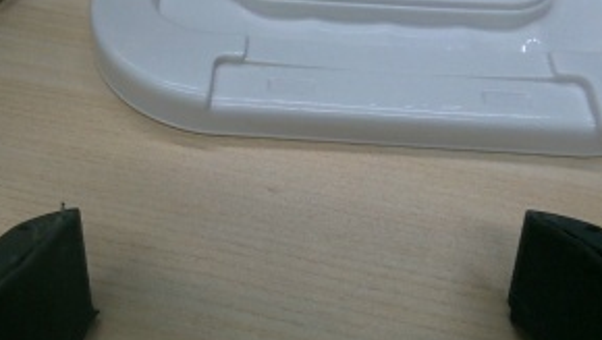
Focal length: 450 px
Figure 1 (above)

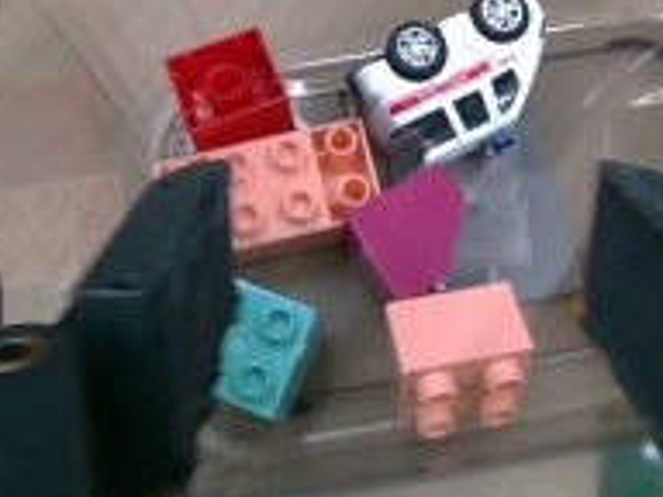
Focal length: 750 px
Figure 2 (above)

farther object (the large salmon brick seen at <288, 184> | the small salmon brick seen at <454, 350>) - The large salmon brick
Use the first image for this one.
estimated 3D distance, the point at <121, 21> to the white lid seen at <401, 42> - 7.6 cm
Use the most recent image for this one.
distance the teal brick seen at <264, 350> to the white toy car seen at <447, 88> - 8.9 cm
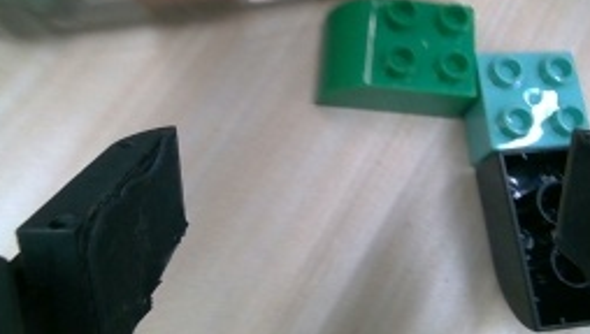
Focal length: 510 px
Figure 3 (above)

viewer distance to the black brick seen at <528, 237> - 13.4 cm
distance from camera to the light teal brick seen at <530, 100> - 14.7 cm
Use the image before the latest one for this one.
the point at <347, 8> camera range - 26.7 cm
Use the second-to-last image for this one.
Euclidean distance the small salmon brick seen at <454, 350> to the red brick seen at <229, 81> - 11.0 cm
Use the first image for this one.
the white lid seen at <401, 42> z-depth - 13.0 cm
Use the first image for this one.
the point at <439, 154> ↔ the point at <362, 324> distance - 4.9 cm
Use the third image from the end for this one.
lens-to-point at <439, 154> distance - 11.9 cm
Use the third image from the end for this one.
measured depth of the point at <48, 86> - 12.0 cm
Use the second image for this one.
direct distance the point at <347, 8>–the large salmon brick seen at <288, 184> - 8.5 cm
